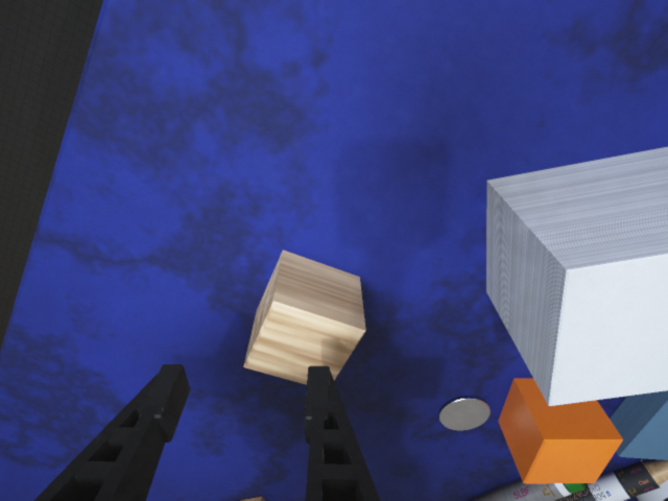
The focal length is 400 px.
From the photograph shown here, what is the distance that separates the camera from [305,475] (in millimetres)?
231

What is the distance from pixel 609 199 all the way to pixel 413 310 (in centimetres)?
8.0

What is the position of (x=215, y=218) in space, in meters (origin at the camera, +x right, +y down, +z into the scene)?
(-0.042, -0.011, 0.143)

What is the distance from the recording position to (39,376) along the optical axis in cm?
18.5

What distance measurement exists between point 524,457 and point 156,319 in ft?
0.56

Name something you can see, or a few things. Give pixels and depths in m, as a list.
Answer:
- coin [464, 412]: 0.199 m
- block [585, 273]: 0.090 m
- marker [531, 492]: 0.223 m
- cube [306, 319]: 0.126 m

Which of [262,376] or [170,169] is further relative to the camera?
[262,376]

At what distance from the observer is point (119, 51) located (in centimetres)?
11.4

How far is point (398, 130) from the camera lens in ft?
0.42

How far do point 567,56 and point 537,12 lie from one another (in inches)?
0.64

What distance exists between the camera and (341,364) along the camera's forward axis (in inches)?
5.41

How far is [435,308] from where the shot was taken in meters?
0.17

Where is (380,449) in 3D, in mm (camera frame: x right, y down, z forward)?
(25, 109, 218)

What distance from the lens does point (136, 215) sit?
0.465 ft

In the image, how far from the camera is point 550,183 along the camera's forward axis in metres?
0.12

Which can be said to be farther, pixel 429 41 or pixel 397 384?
pixel 397 384

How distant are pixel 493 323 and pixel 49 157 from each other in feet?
4.01

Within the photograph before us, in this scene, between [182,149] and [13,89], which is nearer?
[182,149]
